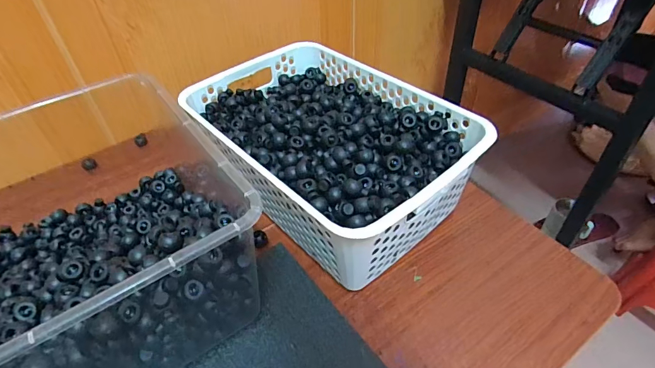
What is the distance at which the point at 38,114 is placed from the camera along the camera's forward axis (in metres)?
0.518

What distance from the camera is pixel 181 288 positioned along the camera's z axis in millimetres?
288

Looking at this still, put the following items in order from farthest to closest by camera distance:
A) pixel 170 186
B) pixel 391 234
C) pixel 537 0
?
pixel 537 0, pixel 170 186, pixel 391 234

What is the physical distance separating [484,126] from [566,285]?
0.175 metres

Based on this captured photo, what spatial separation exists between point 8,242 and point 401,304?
0.422 m

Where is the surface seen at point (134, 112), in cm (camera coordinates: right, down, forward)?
(-28.3, -10.5, 57.7)

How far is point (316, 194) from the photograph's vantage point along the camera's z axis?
13.74 inches

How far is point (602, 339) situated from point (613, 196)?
55.9 cm

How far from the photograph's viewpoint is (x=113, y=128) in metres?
0.583

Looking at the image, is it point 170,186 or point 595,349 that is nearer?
point 170,186

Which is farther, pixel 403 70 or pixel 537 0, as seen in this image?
pixel 403 70

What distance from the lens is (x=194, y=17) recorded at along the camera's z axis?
56.2cm

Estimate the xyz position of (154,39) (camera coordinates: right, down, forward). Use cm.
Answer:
(-23.7, -19.9, 54.3)

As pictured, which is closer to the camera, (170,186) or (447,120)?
(447,120)

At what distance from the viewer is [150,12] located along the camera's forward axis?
0.524 meters

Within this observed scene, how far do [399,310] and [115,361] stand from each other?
0.789 ft

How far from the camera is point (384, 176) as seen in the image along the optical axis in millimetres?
379

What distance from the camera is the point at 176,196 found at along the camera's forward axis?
46.6 cm

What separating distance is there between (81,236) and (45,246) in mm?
36

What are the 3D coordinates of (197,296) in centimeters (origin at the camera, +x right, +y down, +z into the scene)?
(-9.6, 8.3, 29.0)

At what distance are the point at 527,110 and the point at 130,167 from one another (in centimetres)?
133.1

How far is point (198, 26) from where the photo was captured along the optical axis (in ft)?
1.871

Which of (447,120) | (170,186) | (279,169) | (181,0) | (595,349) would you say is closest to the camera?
(279,169)
